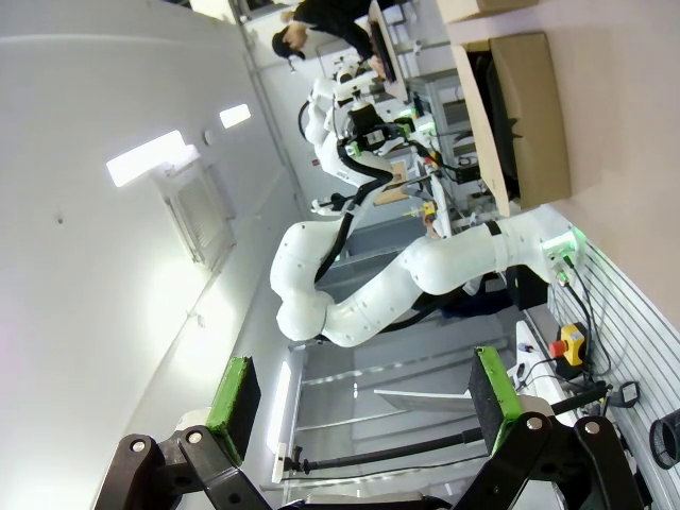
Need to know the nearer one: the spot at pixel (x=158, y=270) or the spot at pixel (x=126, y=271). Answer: spot at pixel (x=126, y=271)
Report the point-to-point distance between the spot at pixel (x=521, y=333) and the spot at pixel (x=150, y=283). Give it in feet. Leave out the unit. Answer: 6.8
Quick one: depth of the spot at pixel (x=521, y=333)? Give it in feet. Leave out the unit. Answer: 3.5
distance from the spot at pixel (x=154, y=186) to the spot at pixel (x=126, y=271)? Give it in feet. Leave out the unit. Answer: 2.4
